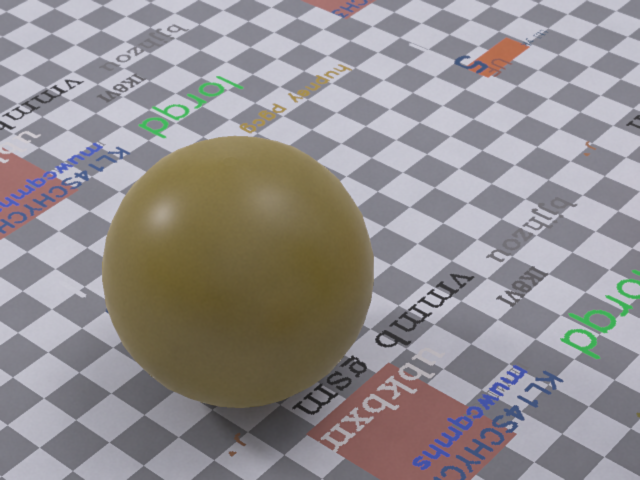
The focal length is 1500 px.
Looking through the camera, the ball is about 36.4 cm away.
The width across the ball works out to 7.0 cm.
